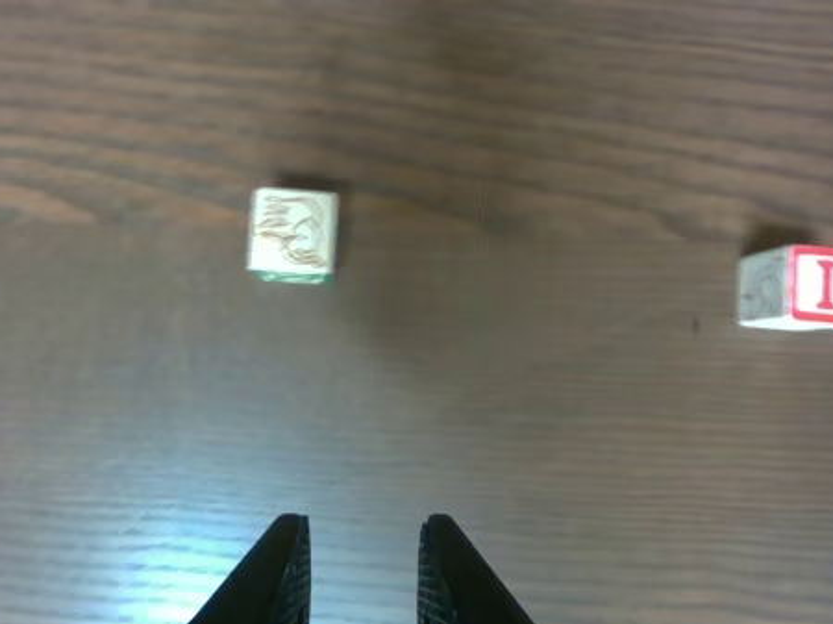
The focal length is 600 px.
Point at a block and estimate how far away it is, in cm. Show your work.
Pixel: (802, 280)
Edge pixels: (802, 245), (802, 328)
Apparent size = 328 - 245 = 83 px
True size ≈ 3.2 cm
Depth = focal length × true size / apparent size = 600 × 3.2 / 83 = 23.1 cm
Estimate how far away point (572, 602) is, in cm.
24.8
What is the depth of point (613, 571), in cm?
25.0
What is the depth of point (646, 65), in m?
0.263
